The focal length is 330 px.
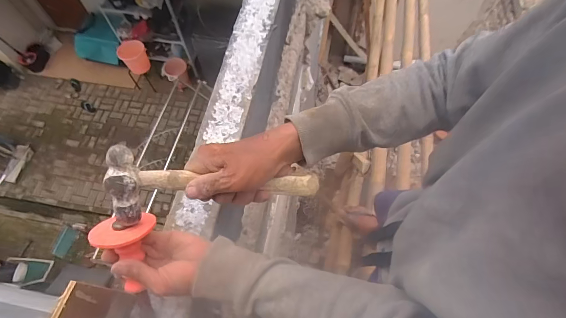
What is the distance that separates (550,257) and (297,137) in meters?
0.25

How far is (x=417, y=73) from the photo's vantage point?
385mm

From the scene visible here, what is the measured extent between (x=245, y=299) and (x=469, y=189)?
274 mm

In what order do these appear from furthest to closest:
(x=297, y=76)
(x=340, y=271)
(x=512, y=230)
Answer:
(x=340, y=271) > (x=297, y=76) > (x=512, y=230)

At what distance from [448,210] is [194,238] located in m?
0.30

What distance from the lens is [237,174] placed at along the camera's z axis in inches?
14.01

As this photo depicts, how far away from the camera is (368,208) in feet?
4.53

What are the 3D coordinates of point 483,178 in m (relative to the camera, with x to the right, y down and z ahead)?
(0.179, 0.017, 0.299)

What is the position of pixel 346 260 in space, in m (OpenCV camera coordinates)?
(0.246, 0.397, 1.301)

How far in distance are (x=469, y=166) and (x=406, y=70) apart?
144mm

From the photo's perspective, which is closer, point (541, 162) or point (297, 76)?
point (541, 162)

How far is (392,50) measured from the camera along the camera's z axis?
1.69m

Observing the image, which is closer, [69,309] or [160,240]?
[69,309]

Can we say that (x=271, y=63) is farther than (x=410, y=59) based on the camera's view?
No

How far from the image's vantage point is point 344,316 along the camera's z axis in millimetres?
366

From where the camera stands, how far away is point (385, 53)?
1687 millimetres

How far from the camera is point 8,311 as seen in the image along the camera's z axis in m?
1.41

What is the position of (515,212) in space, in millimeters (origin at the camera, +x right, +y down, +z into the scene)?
(155, 36, 223)

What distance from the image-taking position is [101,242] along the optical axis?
388mm

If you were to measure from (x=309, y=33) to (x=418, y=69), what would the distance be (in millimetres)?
874

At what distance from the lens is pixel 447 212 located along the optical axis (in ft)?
1.13

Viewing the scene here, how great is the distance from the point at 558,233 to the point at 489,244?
50mm

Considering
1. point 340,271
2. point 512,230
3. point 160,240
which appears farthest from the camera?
point 340,271
